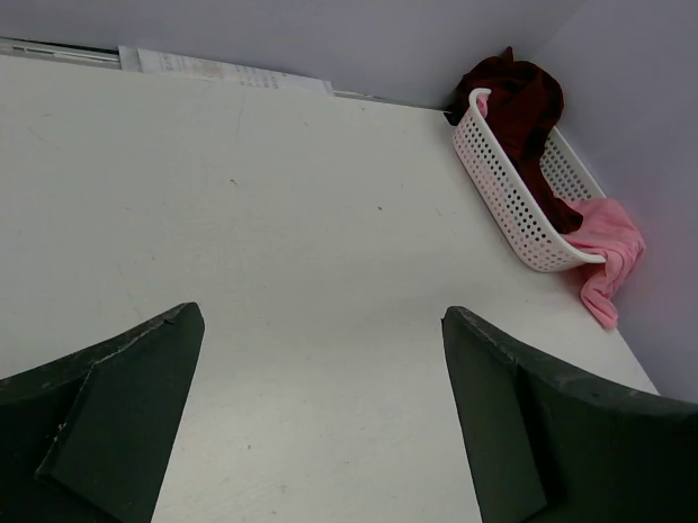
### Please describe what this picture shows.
The picture shows a white surface between two dark gripper fingers, with a perforated white basket holding dark red and pink cloths near the wall at the upper right and some printed paper along the back edge.

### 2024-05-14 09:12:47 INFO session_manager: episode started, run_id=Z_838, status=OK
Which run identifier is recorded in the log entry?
The recorded run identifier is Z_838.

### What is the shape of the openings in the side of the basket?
Small and roughly round

### What's the distance to pixel (23, 337) from the camera position?
0.331 metres

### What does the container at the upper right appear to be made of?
It appears to be made of plastic.

